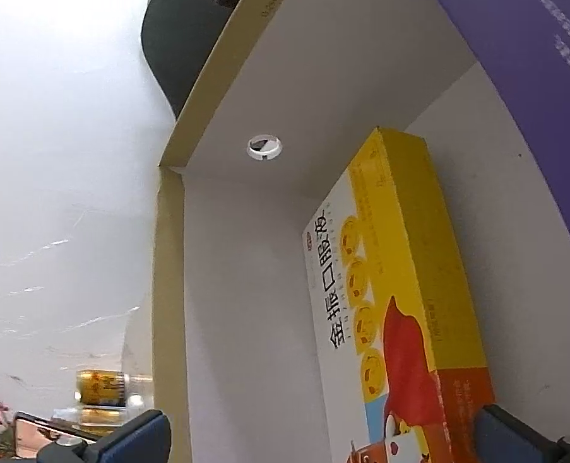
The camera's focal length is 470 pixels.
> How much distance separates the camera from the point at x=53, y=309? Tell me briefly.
About 81.4 cm from the camera.
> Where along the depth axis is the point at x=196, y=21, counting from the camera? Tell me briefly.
About 99.1 cm from the camera.
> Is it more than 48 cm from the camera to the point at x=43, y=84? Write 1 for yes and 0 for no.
1
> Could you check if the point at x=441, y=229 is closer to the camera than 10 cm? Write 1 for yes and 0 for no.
0
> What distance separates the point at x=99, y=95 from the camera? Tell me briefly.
The point at x=99, y=95 sits about 106.1 cm away.
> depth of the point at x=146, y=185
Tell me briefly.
Somewhere near 102.1 cm.
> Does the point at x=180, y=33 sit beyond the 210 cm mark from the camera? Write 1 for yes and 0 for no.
0
